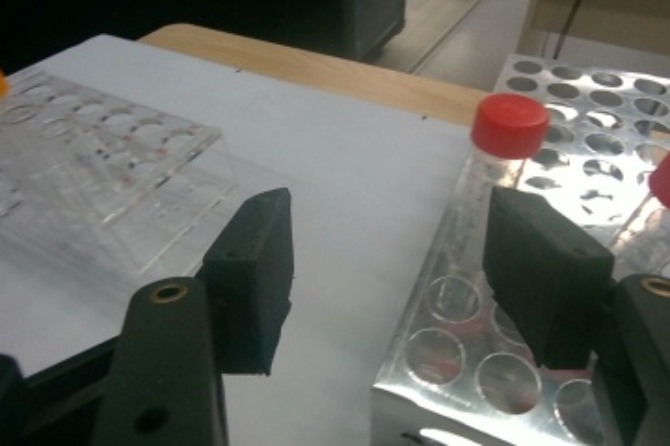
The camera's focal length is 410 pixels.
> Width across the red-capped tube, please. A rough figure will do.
0.02 meters
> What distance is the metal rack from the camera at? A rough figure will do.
0.22 meters
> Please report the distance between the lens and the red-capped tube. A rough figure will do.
0.11 meters
